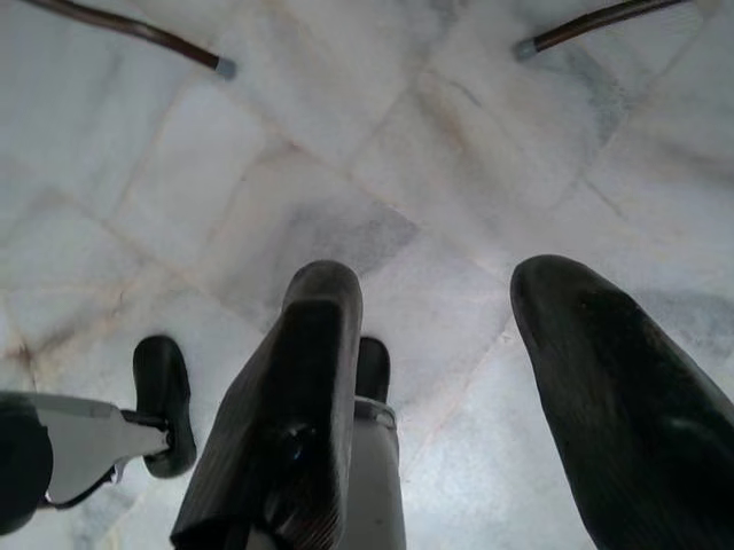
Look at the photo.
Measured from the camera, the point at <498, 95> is 67 centimeters away.
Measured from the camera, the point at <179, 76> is 68 centimeters away.
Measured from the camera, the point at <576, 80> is 67 centimeters away.
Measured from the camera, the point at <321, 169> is 67 centimeters away.
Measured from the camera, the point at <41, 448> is 36 centimeters away.
